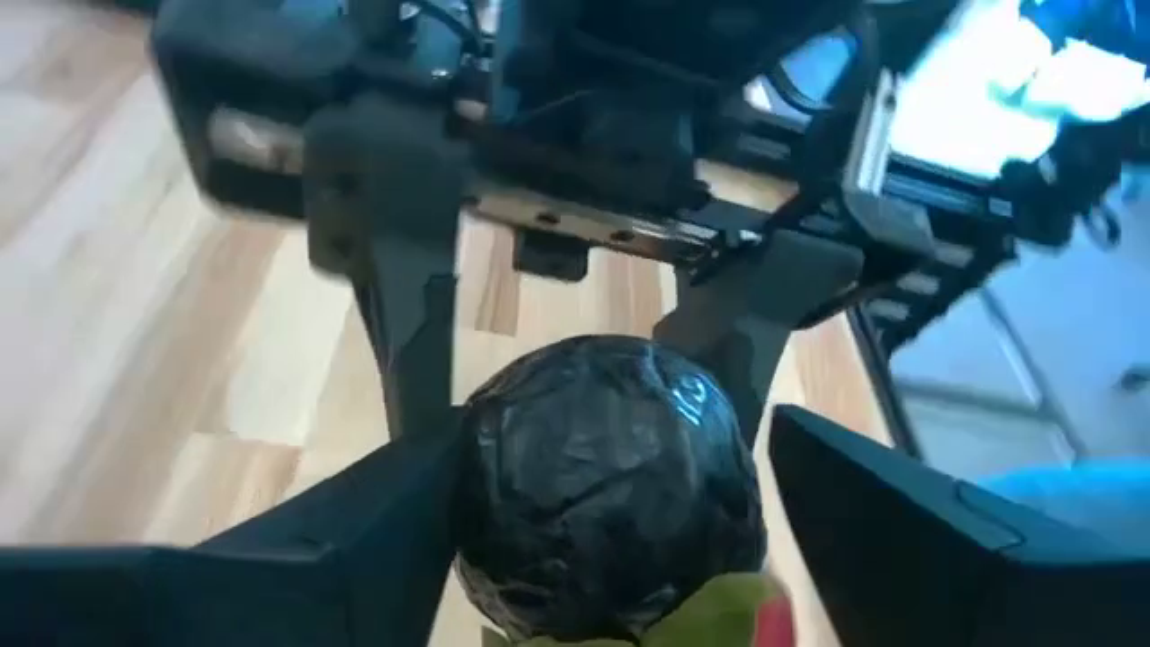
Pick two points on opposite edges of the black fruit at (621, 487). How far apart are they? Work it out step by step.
Actual size ≈ 5.0 cm
Opposite edges: (464, 487), (757, 487)
Size in pixels = 757 - 464 = 293 px
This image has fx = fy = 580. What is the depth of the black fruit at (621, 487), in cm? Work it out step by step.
Depth = focal length * actual size / size in pixels = 580 * 5.0 / 293 = 9.9 cm
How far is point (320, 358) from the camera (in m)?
0.28
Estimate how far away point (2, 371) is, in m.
0.24
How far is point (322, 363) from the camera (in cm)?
28.2
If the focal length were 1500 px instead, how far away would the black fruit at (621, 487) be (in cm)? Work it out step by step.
Depth = focal length * actual size / size in pixels = 1500 * 5.0 / 293 = 25.6 cm
